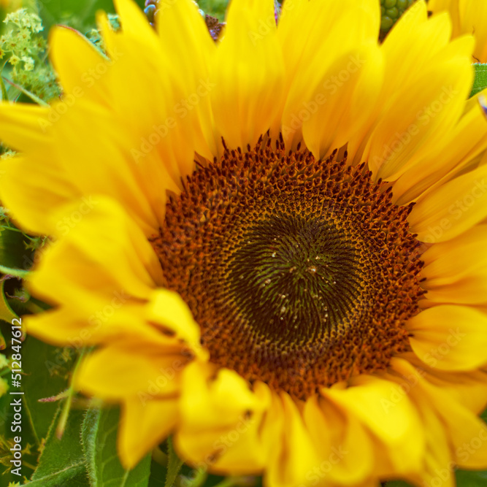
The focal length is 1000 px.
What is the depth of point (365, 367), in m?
0.254
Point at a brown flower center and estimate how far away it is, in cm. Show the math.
Pixel: (293, 266)
Edges: (181, 193), (409, 347)
Size in the image = √((409 − 181)² + (347 − 193)²) = 275 px
Actual size ≈ 7.2 cm
Depth = focal length × actual size / size in the image = 1000 × 7.2 / 275 = 26.2 cm
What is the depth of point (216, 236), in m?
0.260
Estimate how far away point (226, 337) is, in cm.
24.7
